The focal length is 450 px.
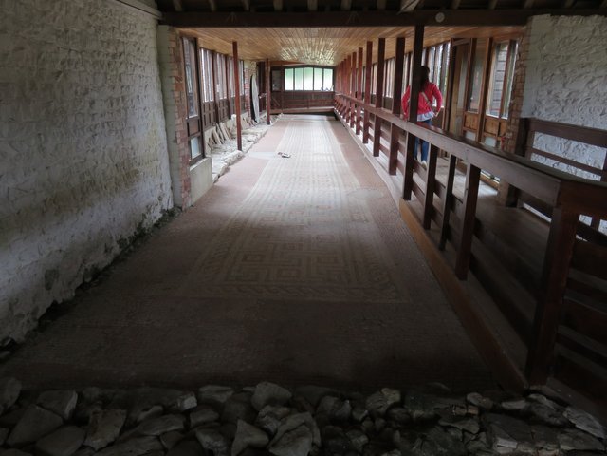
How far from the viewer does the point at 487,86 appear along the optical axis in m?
7.07

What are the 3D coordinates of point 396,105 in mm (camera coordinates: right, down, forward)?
(1447, -1888, 6934)

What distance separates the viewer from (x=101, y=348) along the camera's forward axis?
116 inches

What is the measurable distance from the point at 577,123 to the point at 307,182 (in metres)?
4.01

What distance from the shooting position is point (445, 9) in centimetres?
531

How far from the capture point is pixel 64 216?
11.3 ft

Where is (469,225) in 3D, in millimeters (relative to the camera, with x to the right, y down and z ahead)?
(1164, -17, 3131)

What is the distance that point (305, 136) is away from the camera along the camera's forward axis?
47.4 ft

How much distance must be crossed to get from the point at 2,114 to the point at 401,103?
20.2 ft

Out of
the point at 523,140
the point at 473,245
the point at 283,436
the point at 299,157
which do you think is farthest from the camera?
the point at 299,157

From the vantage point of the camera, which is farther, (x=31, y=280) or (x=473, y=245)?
(x=473, y=245)

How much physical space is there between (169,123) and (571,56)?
480cm

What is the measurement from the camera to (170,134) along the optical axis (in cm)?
573

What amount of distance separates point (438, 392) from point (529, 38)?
444 cm

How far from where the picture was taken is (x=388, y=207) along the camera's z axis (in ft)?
20.1

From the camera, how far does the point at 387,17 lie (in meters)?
5.45

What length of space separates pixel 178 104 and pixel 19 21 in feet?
9.19

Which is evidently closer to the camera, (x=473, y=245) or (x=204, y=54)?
(x=473, y=245)

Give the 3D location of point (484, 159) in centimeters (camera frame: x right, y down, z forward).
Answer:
(116, -44, 288)

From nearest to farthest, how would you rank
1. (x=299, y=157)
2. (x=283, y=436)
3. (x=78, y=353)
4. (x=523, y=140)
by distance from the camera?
(x=283, y=436), (x=78, y=353), (x=523, y=140), (x=299, y=157)

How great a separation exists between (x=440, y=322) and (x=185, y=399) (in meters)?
1.90

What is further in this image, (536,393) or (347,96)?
(347,96)

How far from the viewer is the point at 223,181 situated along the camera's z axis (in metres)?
7.79
